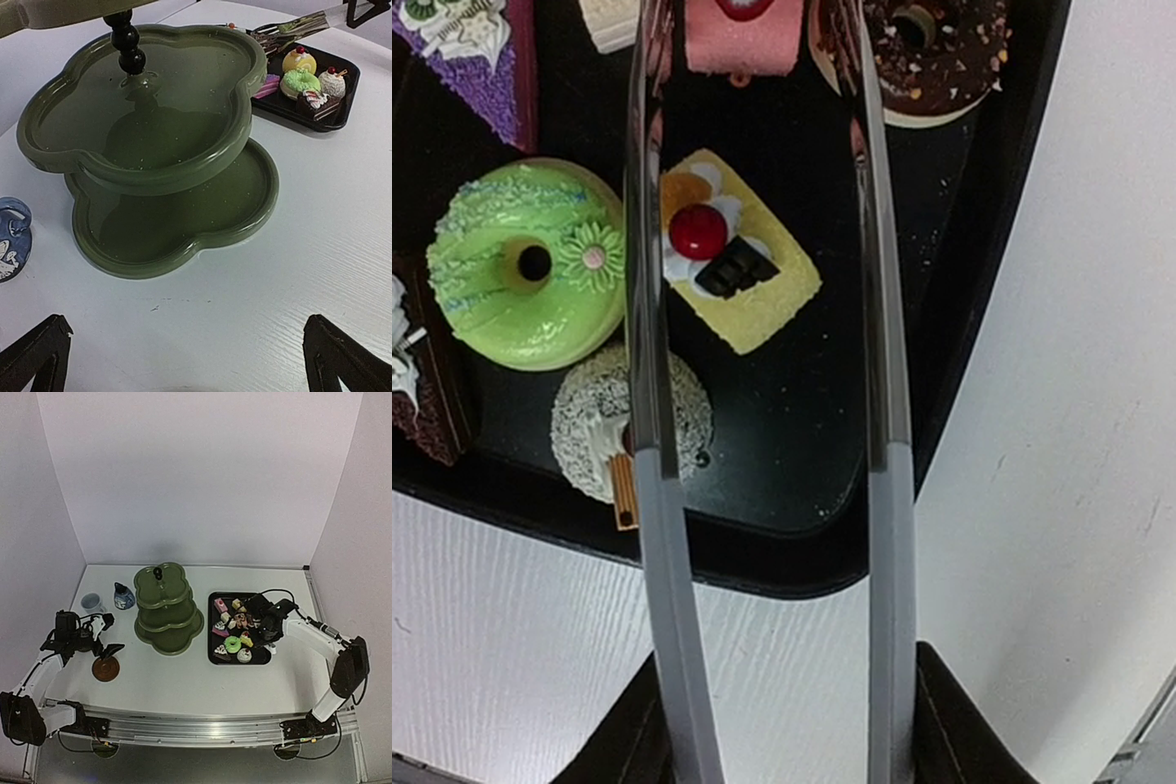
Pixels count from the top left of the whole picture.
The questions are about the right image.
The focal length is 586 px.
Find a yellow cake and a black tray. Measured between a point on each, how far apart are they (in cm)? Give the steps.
Yellow cake: at (732, 265), depth ≈ 14.4 cm
Black tray: at (826, 479), depth ≈ 21.9 cm
Difference in the image plane ≈ 7.2 cm
Depth difference = 21.9 - 14.4 = 7.5 cm
Straight-line distance = √(difference in the image plane² + depth difference²) = √(7.2² + 7.5²) = 10.4 cm
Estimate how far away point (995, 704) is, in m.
0.26
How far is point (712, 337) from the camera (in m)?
0.20
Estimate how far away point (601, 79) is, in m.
0.18
